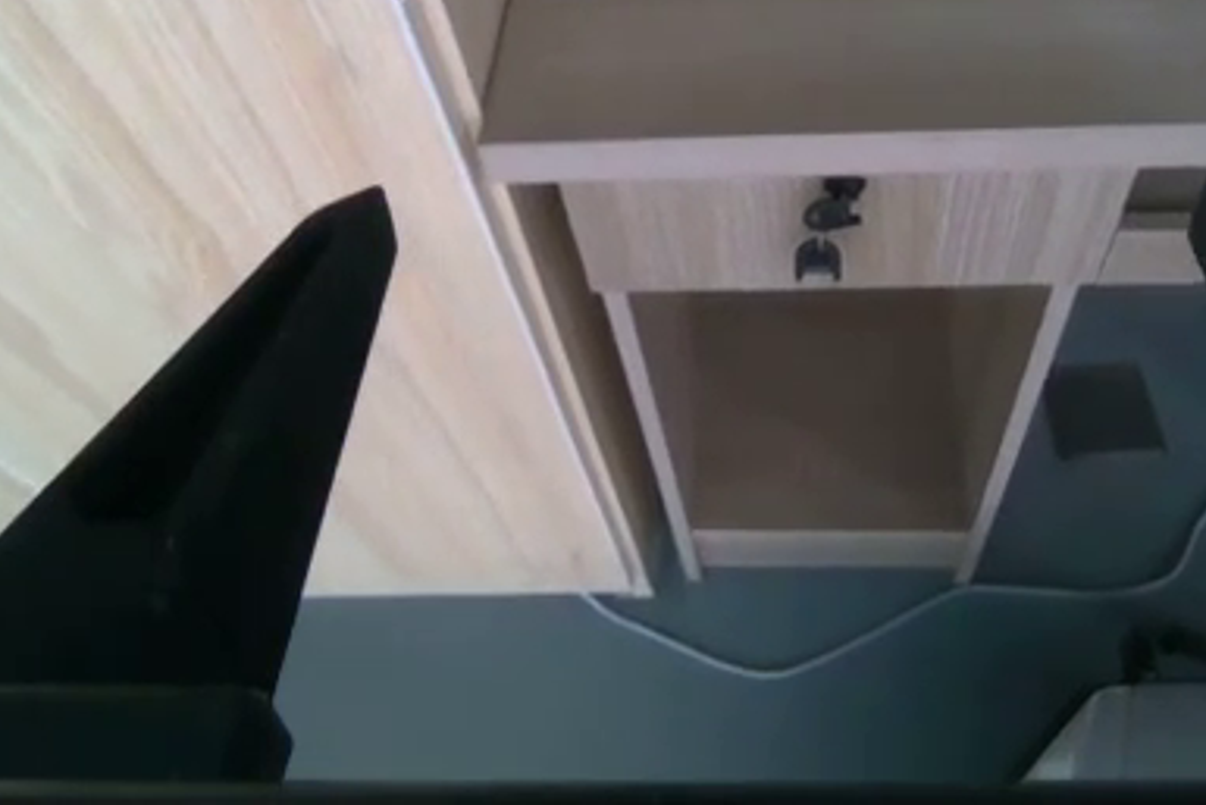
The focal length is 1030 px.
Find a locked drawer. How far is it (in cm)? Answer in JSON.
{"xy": [850, 230], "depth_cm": 54.0}
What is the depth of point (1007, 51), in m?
0.497
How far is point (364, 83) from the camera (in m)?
0.453
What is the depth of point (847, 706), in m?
0.981
